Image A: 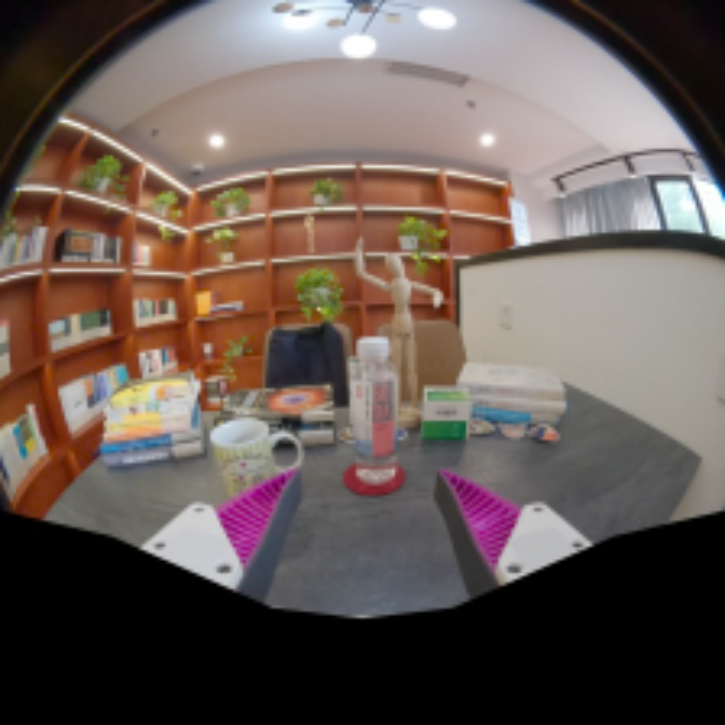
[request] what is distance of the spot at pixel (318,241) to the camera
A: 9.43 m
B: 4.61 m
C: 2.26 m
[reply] C
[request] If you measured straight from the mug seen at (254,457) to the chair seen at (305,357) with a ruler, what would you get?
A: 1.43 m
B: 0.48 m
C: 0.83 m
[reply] C
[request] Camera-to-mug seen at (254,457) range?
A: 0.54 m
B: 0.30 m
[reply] B
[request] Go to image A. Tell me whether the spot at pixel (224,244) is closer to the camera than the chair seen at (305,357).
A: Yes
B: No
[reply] B
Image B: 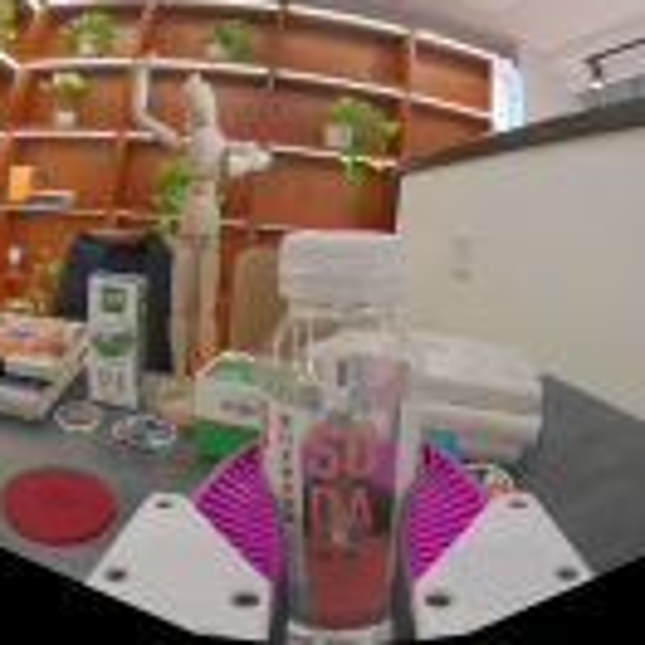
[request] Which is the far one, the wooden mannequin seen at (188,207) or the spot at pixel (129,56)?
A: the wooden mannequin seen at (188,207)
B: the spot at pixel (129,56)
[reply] B
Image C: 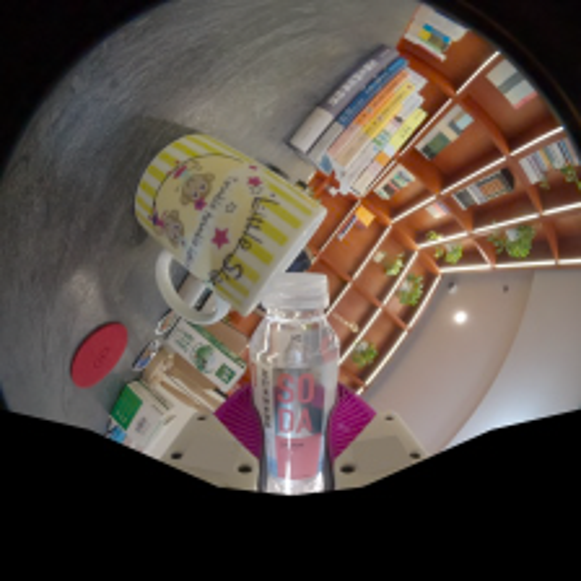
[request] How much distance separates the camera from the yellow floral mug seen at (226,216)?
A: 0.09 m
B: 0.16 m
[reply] A
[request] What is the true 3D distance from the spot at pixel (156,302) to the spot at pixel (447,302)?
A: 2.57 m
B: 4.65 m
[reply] A
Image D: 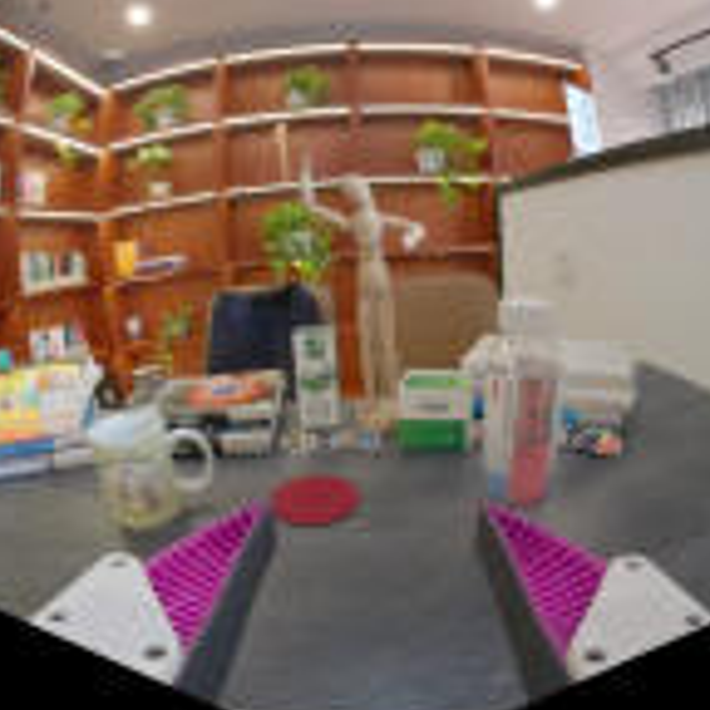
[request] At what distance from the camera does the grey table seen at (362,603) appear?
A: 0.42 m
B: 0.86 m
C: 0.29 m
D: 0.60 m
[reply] C
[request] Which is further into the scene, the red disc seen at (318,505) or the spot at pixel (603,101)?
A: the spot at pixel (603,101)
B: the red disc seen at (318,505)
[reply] A
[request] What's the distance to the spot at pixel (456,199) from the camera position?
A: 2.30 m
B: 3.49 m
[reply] A
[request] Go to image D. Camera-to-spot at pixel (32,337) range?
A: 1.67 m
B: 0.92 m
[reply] A
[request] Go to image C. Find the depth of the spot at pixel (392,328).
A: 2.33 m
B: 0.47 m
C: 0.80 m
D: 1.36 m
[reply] A
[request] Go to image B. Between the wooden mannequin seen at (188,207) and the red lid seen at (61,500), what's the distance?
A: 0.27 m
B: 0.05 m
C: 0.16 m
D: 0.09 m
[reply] A
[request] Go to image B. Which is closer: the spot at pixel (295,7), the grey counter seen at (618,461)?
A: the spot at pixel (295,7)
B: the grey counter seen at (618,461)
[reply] B
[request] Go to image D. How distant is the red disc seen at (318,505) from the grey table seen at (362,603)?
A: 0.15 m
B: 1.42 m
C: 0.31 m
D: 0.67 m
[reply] A
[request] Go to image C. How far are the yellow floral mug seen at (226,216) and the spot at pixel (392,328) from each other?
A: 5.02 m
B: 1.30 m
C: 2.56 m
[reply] C
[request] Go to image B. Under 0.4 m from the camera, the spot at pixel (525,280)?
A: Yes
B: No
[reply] B
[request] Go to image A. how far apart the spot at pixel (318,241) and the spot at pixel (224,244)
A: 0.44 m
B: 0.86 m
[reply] B
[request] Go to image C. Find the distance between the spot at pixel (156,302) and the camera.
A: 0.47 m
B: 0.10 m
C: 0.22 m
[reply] C
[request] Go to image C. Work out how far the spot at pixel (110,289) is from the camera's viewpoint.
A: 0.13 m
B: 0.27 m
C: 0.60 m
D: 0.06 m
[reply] A
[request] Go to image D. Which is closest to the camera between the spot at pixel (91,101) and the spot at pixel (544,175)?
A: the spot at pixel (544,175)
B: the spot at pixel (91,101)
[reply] A
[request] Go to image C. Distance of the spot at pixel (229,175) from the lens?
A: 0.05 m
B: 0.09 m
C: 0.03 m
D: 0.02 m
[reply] B
